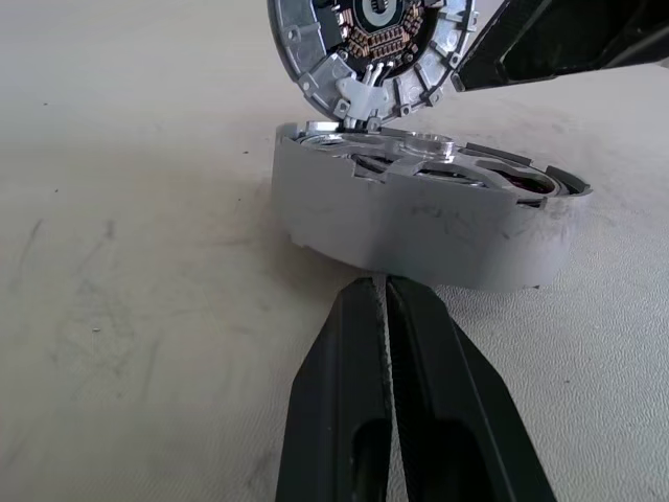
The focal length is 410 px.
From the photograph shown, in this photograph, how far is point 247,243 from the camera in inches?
5.94

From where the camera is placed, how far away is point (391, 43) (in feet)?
0.466

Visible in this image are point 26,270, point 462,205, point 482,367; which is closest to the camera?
point 482,367

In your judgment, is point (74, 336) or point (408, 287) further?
point (74, 336)

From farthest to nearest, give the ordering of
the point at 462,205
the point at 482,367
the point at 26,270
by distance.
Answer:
the point at 26,270
the point at 462,205
the point at 482,367

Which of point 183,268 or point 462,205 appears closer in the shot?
point 462,205

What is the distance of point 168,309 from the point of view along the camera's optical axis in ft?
0.409

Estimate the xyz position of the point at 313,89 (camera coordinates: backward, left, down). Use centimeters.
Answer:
(-14.0, 0.7, -5.7)

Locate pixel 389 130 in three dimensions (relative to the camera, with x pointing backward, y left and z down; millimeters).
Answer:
(-155, -21, -47)

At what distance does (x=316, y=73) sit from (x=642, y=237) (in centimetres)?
16.8

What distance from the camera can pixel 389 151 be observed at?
12.9 centimetres

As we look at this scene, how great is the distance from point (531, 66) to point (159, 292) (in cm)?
13.1

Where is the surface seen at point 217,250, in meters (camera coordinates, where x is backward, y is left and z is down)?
(-0.146, 0.041, -0.002)

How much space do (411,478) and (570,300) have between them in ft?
0.359

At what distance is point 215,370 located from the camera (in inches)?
4.31

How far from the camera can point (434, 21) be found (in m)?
0.143

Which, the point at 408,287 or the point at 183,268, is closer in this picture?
the point at 408,287

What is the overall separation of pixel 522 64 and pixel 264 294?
0.338ft

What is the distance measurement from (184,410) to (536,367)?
9.9cm

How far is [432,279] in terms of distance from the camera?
110 millimetres

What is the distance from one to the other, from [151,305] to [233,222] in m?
0.047

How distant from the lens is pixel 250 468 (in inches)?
3.55

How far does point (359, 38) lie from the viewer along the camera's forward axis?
138mm
